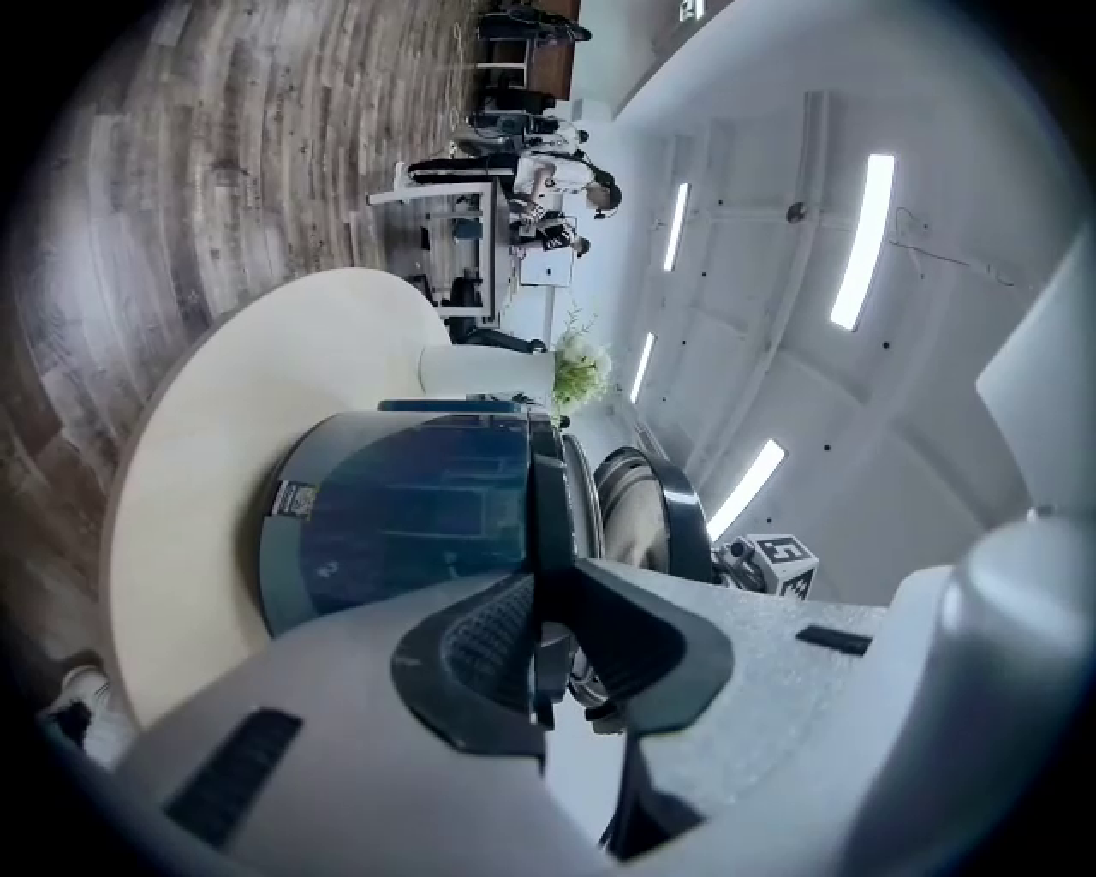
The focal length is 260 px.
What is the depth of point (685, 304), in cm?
364.7
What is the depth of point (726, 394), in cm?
278.0
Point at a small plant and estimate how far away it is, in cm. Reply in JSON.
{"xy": [584, 367], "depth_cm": 43.8}
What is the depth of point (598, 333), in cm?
504.2
